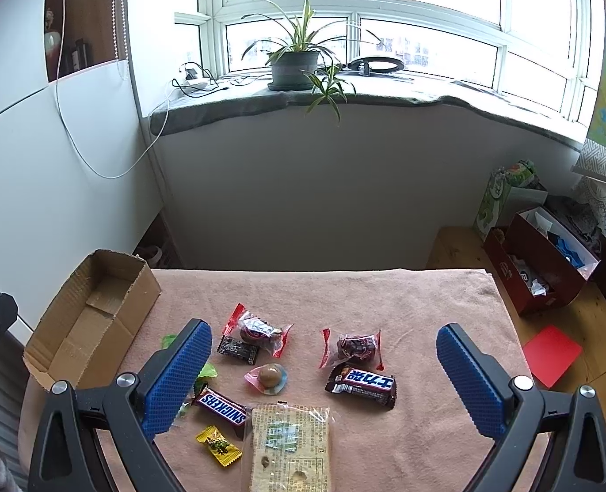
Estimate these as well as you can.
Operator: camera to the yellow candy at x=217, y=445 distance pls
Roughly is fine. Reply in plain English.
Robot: Seen from the camera, the yellow candy at x=217, y=445 lies at a depth of 22 cm.
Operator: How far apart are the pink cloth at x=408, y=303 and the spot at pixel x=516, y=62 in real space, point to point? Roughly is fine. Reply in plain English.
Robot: The real-world distance between the pink cloth at x=408, y=303 and the spot at pixel x=516, y=62 is approximately 170 cm.
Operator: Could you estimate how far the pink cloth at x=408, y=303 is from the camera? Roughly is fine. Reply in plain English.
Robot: The range from the camera to the pink cloth at x=408, y=303 is 36 cm.
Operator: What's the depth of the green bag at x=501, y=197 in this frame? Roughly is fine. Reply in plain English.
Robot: The estimated depth of the green bag at x=501, y=197 from the camera is 67 cm.
